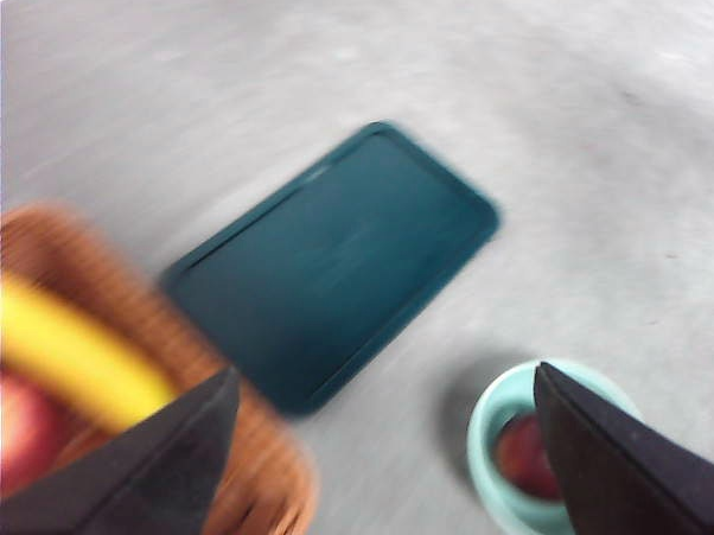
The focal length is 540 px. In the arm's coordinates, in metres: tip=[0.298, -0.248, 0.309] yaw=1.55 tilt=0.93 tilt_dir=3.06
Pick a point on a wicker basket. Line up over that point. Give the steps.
Wicker basket: pixel (267, 488)
Spot straight below the gripper: (361, 522)
Gap right in the image ≈ -0.059 m
Gap up in the image ≈ 0.016 m
Image right, in the arm's axes = (cos(yaw), sin(yaw)) = (cos(1.55), sin(1.55)) = (0.021, 1.000)
Image up, in the arm's axes = (-sin(yaw), cos(yaw)) = (-1.000, 0.021)
Move = gap right × image right + gap up × image up = -0.059 × (0.021, 1.000) + 0.016 × (-1.000, 0.021) = (-0.017, -0.059) m
New position = tip + move = (0.298, -0.248) + (-0.017, -0.059) = (0.281, -0.307) m
Distance to move = √((-0.017)² + (-0.059)²) = 0.061 m
Lined up before the move (within 0.02 m)? 0.061 ≥ 0.02, so no
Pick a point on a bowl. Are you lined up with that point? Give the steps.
Bowl: pixel (520, 514)
Spot straight below the gripper: (361, 522)
Gap right in the image ≈ 0.107 m
Gap up in the image ≈ 0.005 m
Image right, in the arm's axes = (cos(yaw), sin(yaw)) = (cos(1.55), sin(1.55)) = (0.021, 1.000)
Image up, in the arm's axes = (-sin(yaw), cos(yaw)) = (-1.000, 0.021)
Move = gap right × image right + gap up × image up = 0.107 × (0.021, 1.000) + 0.005 × (-1.000, 0.021) = (-0.003, 0.107) m
New position = tip + move = (0.298, -0.248) + (-0.003, 0.107) = (0.295, -0.141) m
Distance to move = √((-0.003)² + 0.107²) = 0.107 m
Lined up (within 0.02 m)? 0.107 ≥ 0.02, so no
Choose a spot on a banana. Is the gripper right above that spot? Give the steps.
Banana: pixel (56, 345)
Spot straight below the gripper: (361, 522)
Gap right in the image ≈ -0.195 m
Gap up in the image ≈ 0.093 m
Image right, in the arm's axes = (cos(yaw), sin(yaw)) = (cos(1.55), sin(1.55)) = (0.021, 1.000)
Image up, in the arm's axes = (-sin(yaw), cos(yaw)) = (-1.000, 0.021)
Move = gap right × image right + gap up × image up = -0.195 × (0.021, 1.000) + 0.093 × (-1.000, 0.021) = (-0.097, -0.193) m
New position = tip + move = (0.298, -0.248) + (-0.097, -0.193) = (0.201, -0.441) m
Distance to move = √((-0.097)² + (-0.193)²) = 0.216 m
Lined up (within 0.02 m)? 0.216 ≥ 0.02, so no
